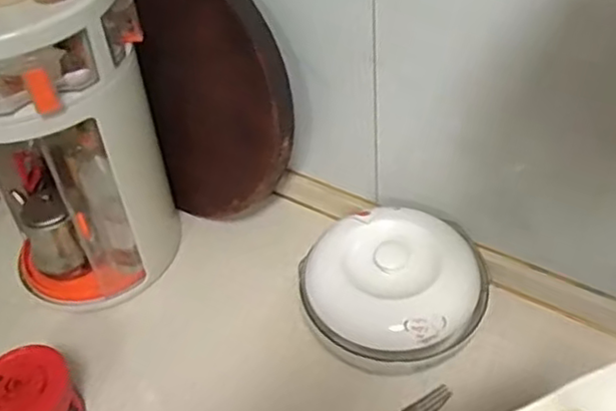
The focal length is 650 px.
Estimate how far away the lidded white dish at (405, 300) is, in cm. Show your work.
Edges: (299, 290), (489, 290)
Physical span ≈ 22.7 cm
Span in pixels = 489 - 299 = 190 px
Distance from the camera = focal length · physical span / span in pixels = 650 · 22.7 / 190 = 77.7 cm
